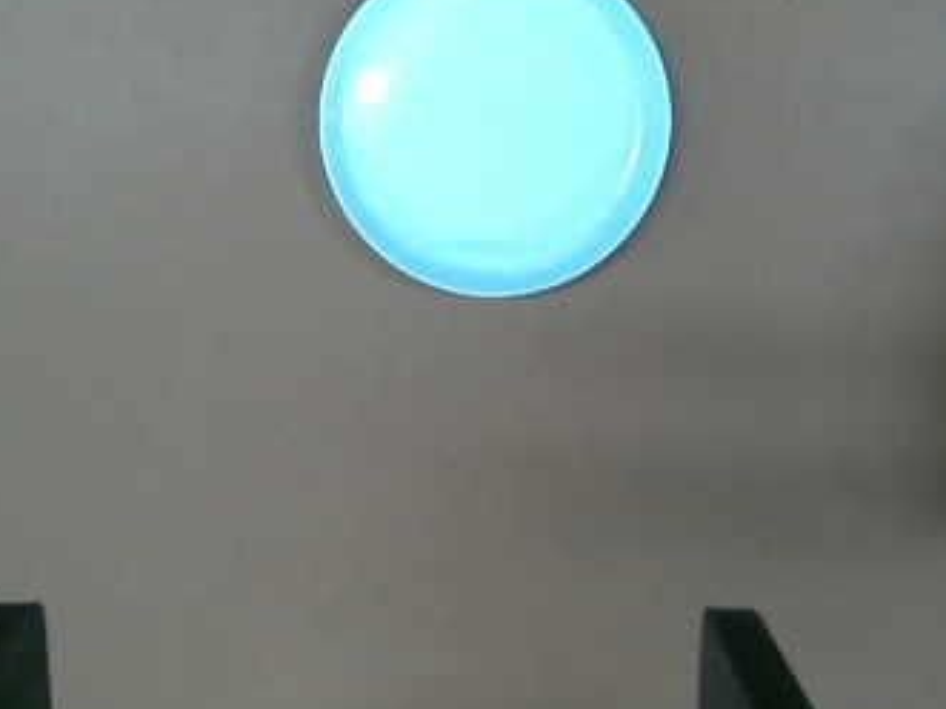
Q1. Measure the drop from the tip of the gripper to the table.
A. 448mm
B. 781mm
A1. A. 448mm

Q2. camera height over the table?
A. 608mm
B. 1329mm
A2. A. 608mm

